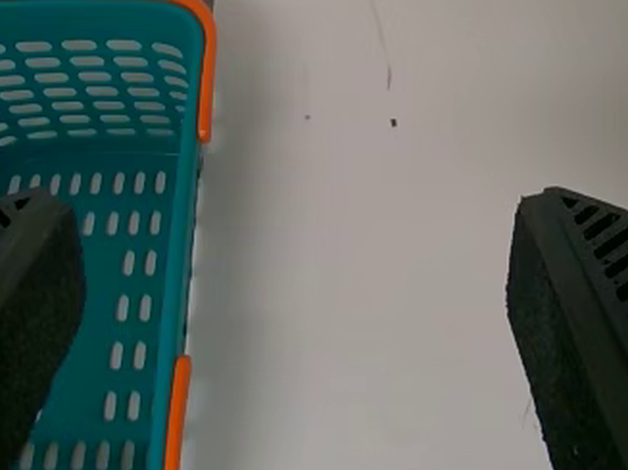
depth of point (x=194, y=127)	17.3 in
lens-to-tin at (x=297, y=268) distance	can't see any tin
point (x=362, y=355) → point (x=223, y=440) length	3.6 in
